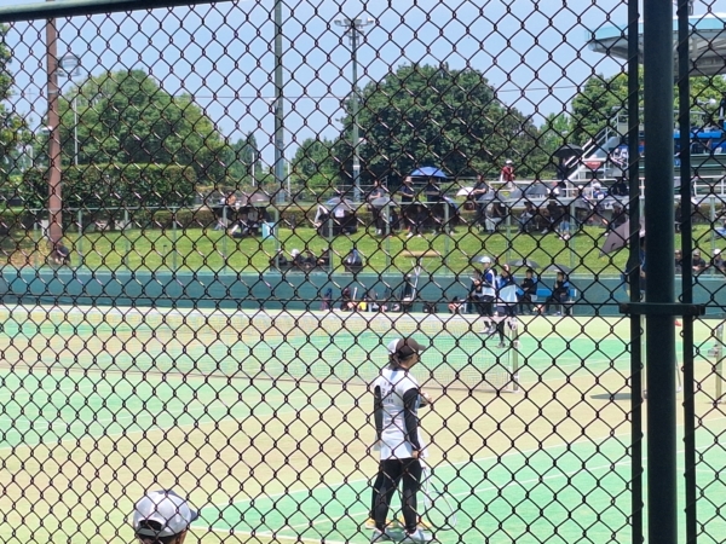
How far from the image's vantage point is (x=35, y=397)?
764 inches

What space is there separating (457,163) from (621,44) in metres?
0.93

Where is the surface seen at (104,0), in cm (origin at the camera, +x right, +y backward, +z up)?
(-104, -467, 109)

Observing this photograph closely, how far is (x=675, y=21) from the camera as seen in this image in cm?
395

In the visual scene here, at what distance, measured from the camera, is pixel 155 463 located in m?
12.9

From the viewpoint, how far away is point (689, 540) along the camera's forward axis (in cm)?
386

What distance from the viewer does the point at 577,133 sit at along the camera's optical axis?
4.13 meters

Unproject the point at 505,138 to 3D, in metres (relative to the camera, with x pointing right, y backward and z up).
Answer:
(0.51, -4.18, 0.48)

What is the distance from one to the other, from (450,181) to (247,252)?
148cm

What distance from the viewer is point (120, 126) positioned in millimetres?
5277

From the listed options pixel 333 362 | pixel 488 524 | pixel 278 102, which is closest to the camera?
pixel 278 102

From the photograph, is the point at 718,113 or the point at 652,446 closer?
the point at 652,446

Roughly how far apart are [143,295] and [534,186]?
1662 millimetres

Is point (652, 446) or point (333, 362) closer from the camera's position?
point (652, 446)

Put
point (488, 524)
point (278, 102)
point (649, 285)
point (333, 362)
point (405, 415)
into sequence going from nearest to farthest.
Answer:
point (649, 285) < point (278, 102) < point (405, 415) < point (488, 524) < point (333, 362)

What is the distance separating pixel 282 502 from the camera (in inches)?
440

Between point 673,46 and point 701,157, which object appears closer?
point 673,46

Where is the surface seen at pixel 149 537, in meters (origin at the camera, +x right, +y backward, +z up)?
(-0.88, -4.79, -1.09)

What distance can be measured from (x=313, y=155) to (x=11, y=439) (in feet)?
36.2

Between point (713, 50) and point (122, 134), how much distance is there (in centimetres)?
292

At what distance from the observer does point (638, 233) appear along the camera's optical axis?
376cm

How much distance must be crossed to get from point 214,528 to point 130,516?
0.85 metres

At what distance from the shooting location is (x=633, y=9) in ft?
12.4
